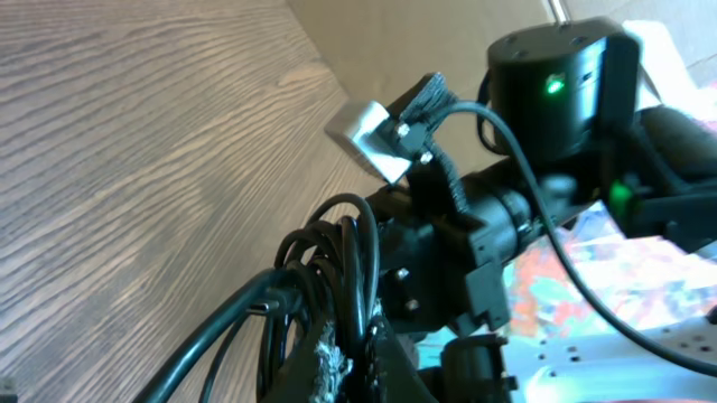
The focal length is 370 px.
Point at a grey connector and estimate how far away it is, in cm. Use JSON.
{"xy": [356, 121], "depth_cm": 17.6}
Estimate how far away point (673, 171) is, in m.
0.20
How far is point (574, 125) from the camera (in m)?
0.20
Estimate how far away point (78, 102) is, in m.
0.29
